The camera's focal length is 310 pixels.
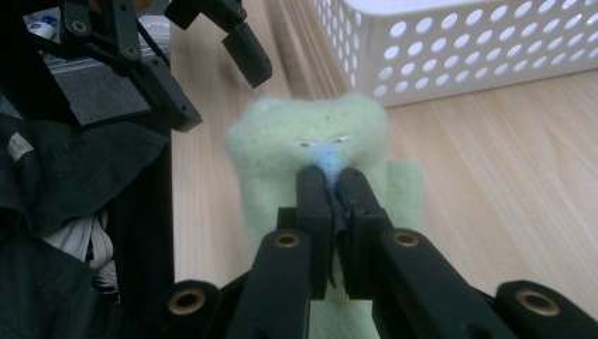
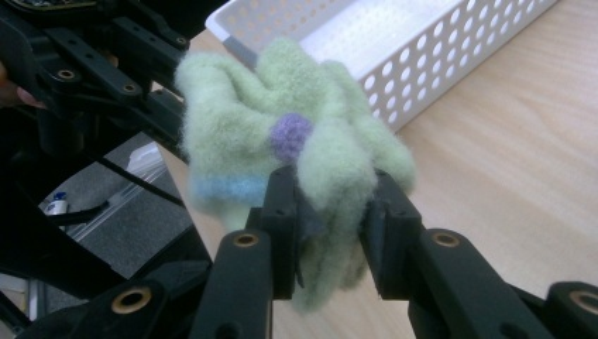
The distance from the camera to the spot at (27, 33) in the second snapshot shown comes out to 130 mm.
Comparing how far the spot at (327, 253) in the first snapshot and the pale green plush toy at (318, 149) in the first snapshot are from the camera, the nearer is the spot at (327, 253) in the first snapshot.
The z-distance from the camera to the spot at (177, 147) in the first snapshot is 216 mm.
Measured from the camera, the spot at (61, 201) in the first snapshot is 265 mm away.
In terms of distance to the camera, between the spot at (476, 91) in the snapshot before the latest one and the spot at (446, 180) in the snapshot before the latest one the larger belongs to the spot at (476, 91) in the snapshot before the latest one.
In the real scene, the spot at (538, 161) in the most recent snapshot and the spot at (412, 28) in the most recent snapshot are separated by 182 mm, point to point.
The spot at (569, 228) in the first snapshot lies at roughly 176 mm from the camera.
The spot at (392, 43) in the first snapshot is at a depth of 170 mm.
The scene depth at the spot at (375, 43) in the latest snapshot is 320 mm.
